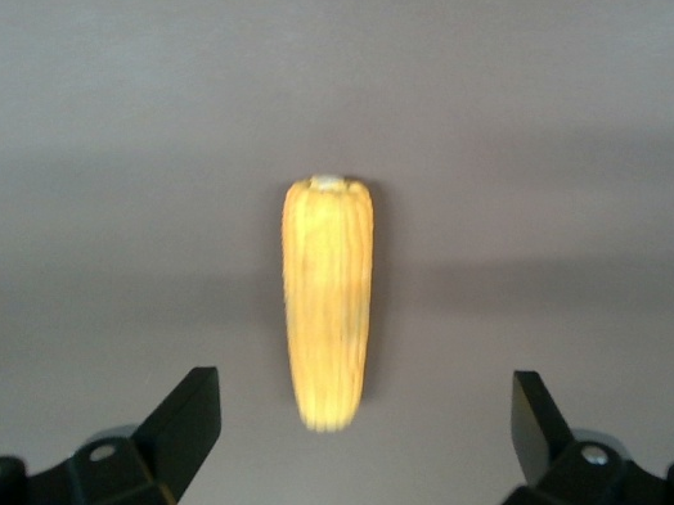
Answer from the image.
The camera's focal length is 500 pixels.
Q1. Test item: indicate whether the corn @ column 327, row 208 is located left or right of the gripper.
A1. left

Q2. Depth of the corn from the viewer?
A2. around 26.7 cm

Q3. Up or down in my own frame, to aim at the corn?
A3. up

